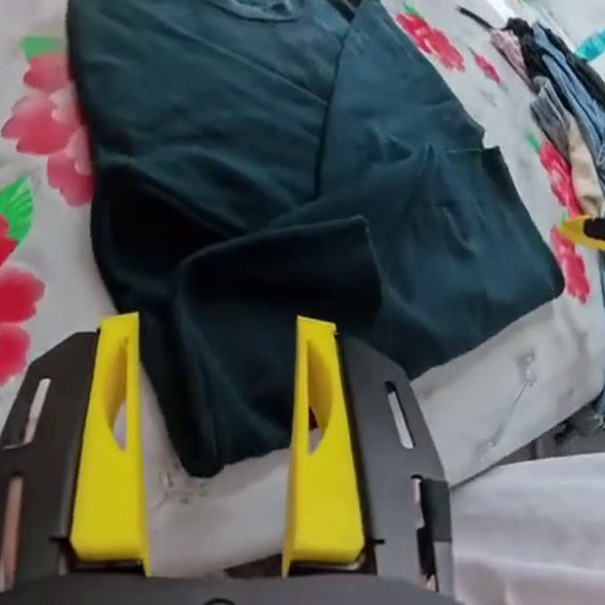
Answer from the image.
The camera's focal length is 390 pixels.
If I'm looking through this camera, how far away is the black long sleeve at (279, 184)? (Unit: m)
Estimated at 0.267 metres.
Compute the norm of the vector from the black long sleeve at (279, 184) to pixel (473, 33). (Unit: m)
It comes to 0.718 metres.
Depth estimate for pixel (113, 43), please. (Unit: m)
Roughly 0.238 metres from the viewpoint.
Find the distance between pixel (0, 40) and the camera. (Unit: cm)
Roughly 21.3 centimetres.
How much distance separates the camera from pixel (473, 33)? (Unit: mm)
About 656 millimetres.
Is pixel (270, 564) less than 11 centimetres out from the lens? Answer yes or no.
No
